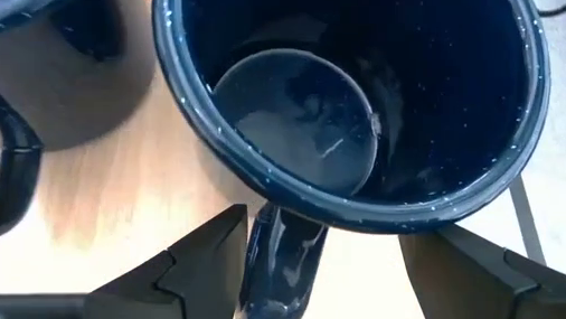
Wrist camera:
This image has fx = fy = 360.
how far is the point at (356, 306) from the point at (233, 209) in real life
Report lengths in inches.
3.5
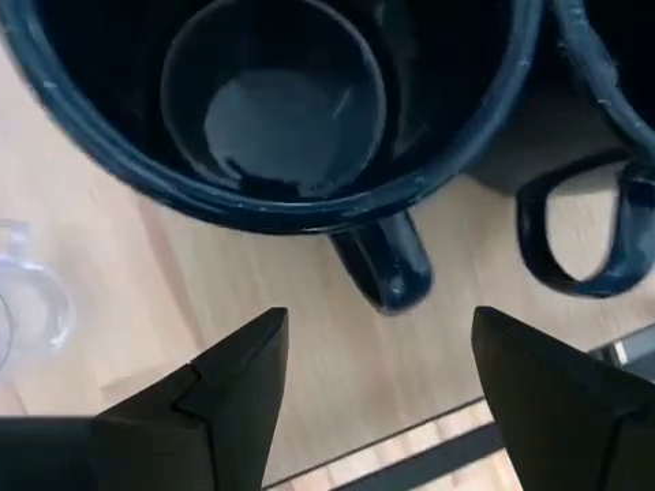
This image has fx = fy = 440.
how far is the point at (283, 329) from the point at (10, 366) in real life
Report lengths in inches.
11.0
